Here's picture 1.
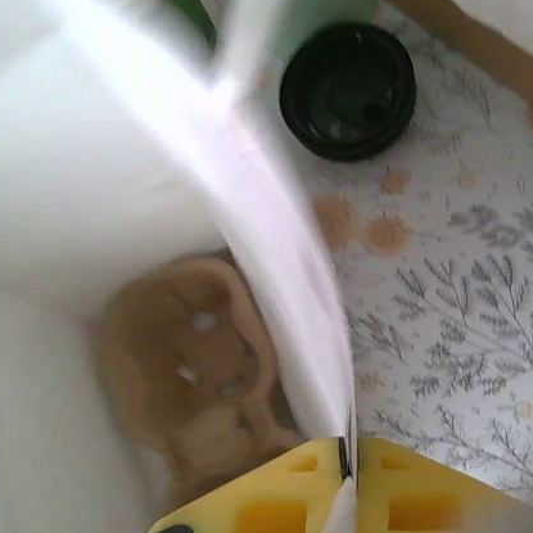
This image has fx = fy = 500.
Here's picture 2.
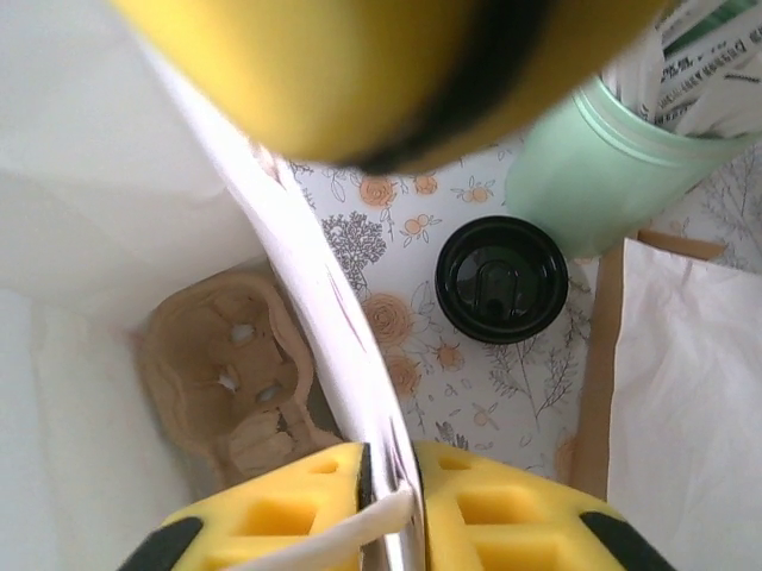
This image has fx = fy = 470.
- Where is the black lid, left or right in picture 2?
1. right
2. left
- 1
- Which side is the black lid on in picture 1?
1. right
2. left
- 1
